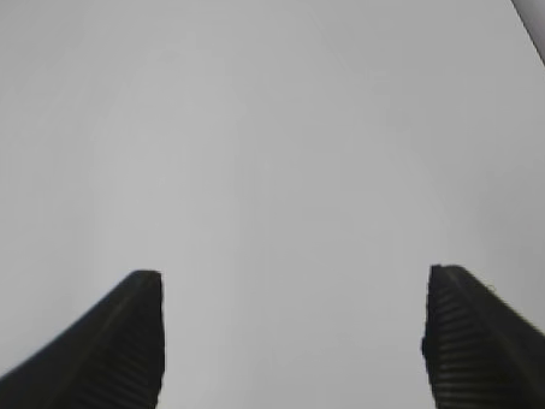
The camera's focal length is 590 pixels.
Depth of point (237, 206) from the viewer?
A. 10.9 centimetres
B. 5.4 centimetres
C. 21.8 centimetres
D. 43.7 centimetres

D

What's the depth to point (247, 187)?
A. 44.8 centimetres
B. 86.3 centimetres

A

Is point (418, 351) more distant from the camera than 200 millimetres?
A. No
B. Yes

B

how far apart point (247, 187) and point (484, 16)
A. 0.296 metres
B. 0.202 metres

A

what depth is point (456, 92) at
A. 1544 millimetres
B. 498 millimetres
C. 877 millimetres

B

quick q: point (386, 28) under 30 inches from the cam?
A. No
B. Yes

B

